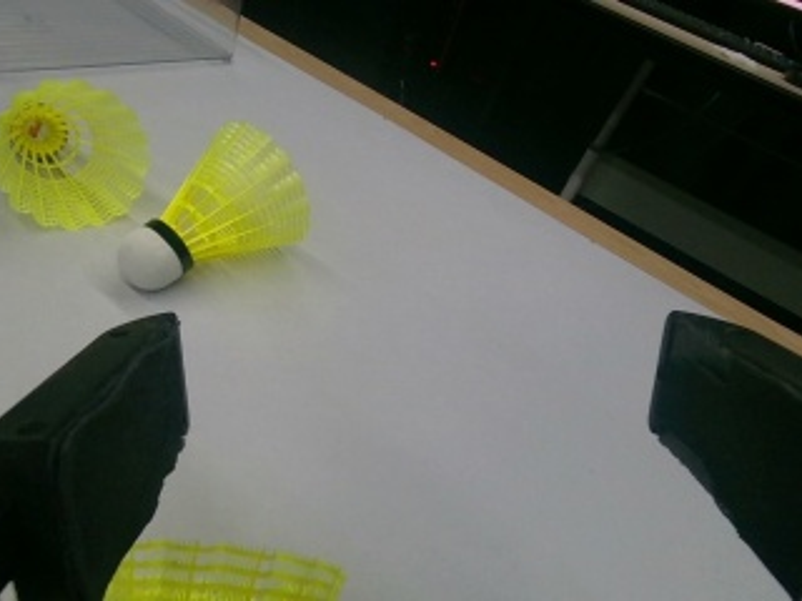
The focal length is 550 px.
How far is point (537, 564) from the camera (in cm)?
19.3
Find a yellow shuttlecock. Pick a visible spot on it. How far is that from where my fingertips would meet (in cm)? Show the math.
Where the fingertips would meet: pixel (413, 332), depth ≈ 11.2 cm
Yellow shuttlecock: pixel (71, 148), depth ≈ 26.0 cm
Ahead = object depth − fingertip depth = 26.0 − 11.2 = 14.8 cm
Right of the fingertips ≈ -15.2 cm
Down from the fingertips ≈ -7.9 cm
Distance = √(ahead² + right² + down²) = √(14.8² + (-15.2)² + (-7.9)²) = 22.6 cm
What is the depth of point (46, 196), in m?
0.250
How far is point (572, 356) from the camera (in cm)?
29.4
